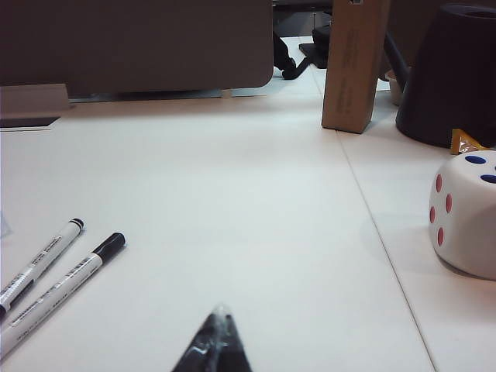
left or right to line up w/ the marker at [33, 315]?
left
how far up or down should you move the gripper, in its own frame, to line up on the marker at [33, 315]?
Down by 144 millimeters.
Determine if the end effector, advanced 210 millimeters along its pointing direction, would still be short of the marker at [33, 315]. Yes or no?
No.
